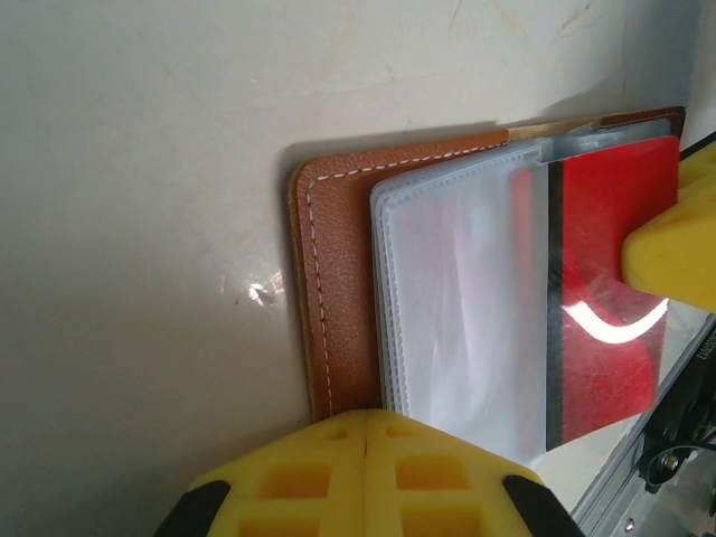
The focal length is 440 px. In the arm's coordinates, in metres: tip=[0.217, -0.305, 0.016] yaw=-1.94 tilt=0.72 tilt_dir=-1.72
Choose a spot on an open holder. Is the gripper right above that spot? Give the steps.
Open holder: pixel (335, 292)
Where the gripper would land: (355, 424)
Gap right in the image ≈ -0.008 m
Gap up in the image ≈ 0.034 m
Image right, in the arm's axes = (cos(yaw), sin(yaw)) = (cos(-1.94), sin(-1.94)) = (-0.361, -0.933)
Image up, in the arm's axes = (-sin(yaw), cos(yaw)) = (0.933, -0.361)
Move = gap right × image right + gap up × image up = -0.008 × (-0.361, -0.933) + 0.034 × (0.933, -0.361) = (0.035, -0.005) m
Goal = tip + move = (0.217, -0.305) + (0.035, -0.005) = (0.252, -0.310) m
Length of the move = √(0.035² + (-0.005)²) = 0.035 m
Lined up (within 0.02 m)? 0.035 ≥ 0.02, so no
